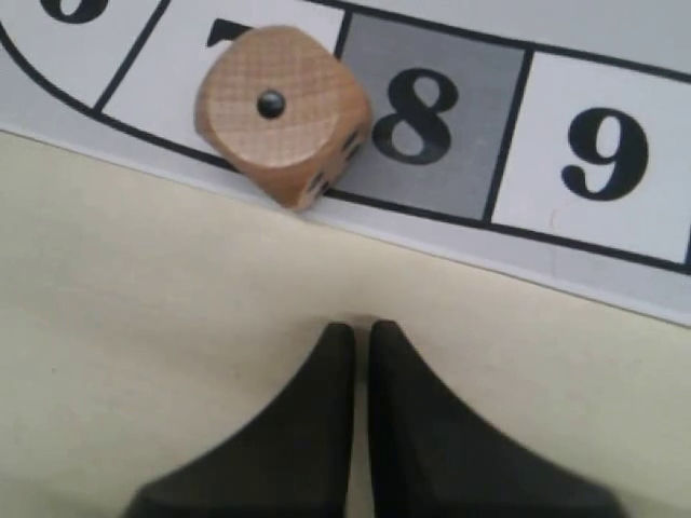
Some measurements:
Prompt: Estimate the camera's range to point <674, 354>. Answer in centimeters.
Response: 12.4

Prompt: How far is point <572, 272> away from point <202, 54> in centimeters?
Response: 10.4

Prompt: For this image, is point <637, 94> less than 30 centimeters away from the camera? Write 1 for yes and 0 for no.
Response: 1

